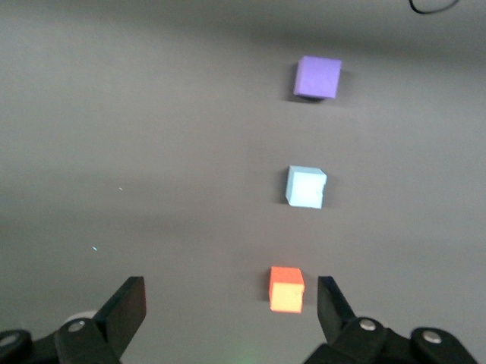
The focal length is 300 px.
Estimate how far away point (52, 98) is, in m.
0.553
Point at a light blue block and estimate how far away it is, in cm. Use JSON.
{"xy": [306, 182], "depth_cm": 51.6}
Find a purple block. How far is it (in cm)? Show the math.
Location: (317, 73)
Opposite edges: (297, 75), (338, 80)
Size in pixels = sqrt((338 - 297)^2 + (80 - 75)^2) = 41 px
Physical size: about 6.7 cm
Depth = focal length * physical size / size in pixels = 300 * 6.7 / 41 = 49.0 cm
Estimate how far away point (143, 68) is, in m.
0.538
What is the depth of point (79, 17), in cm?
52.1
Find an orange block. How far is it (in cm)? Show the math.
Location: (287, 286)
Opposite edges: (284, 312), (288, 267)
Size in pixels = sqrt((288 - 284)^2 + (312 - 267)^2) = 45 px
Physical size: about 8.7 cm
Depth = focal length * physical size / size in pixels = 300 * 8.7 / 45 = 58.0 cm
